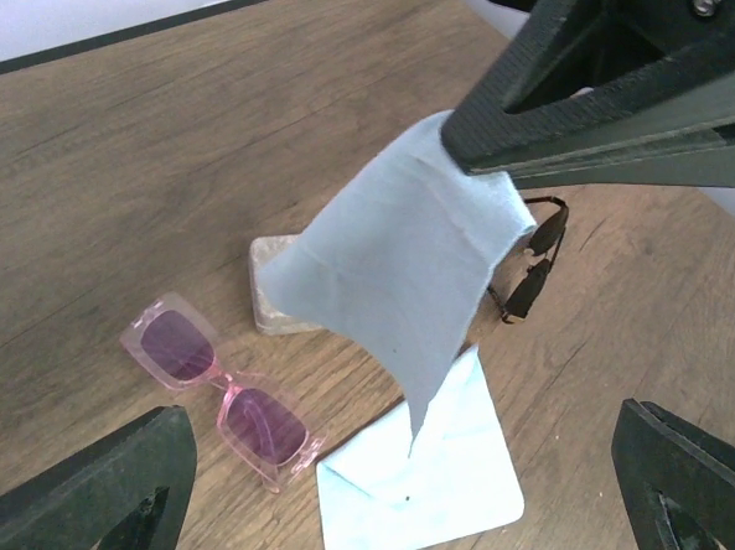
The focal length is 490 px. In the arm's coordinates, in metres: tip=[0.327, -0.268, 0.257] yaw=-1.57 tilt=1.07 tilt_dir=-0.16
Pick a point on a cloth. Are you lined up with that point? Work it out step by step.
Cloth: at (392, 265)
Spot straight below the gripper: (290, 543)
Error right in the picture ~ 0.003 m
Error up in the picture ~ 0.054 m
Picture right, in the arm's axes = (cos(yaw), sin(yaw)) = (cos(-1.57), sin(-1.57)) = (0.001, -1.000)
Picture up, in the arm's axes = (-sin(yaw), cos(yaw)) = (1.000, 0.001)
Move = error right * picture right + error up * picture up = 0.003 * (0.001, -1.000) + 0.054 * (1.000, 0.001) = (0.054, -0.003) m
New position = tip + move = (0.327, -0.268) + (0.054, -0.003) = (0.381, -0.271) m
Length of the move = sqrt(0.054**2 + (-0.003)**2) = 0.054 m
Lined up (within 0.02 m)? 0.054 >= 0.02, so no
